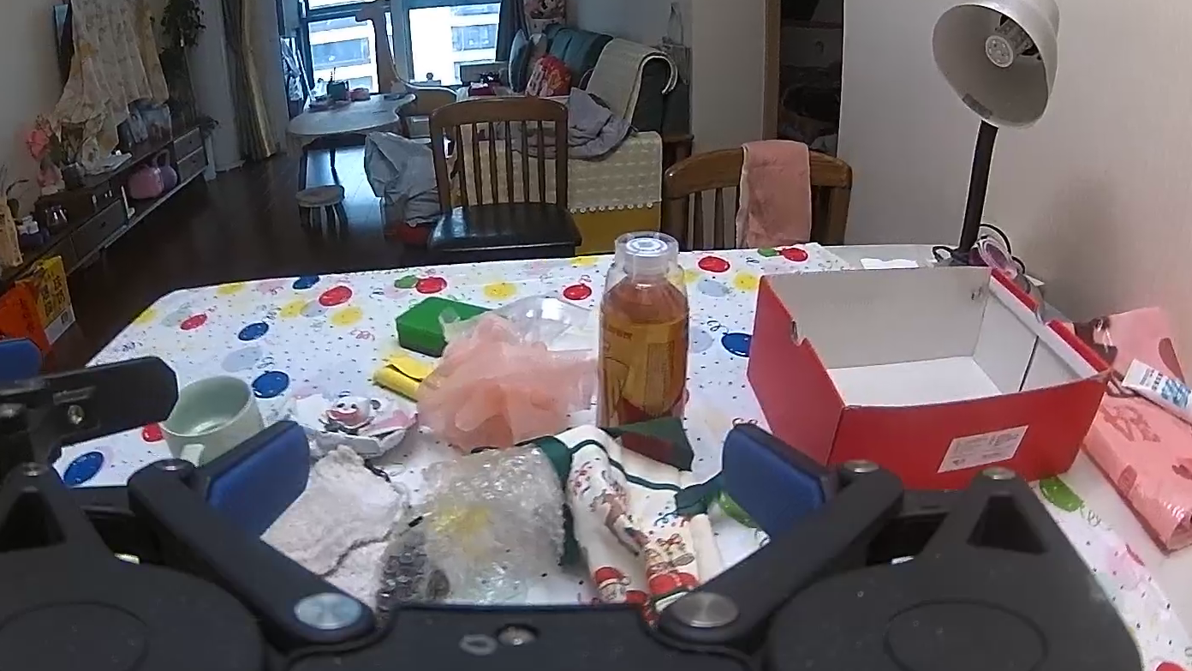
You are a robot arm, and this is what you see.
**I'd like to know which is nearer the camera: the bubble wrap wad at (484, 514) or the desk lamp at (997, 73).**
The bubble wrap wad.

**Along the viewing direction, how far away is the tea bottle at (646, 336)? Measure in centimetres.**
Somewhere near 42.6 cm.

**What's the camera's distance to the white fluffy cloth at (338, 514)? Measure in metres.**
That's 0.421 m.

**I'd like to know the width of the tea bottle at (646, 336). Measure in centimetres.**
Roughly 6.1 cm.

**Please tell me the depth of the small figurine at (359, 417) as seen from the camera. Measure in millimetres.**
Its depth is about 526 mm.

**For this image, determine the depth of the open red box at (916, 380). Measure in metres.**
The depth is 0.542 m.

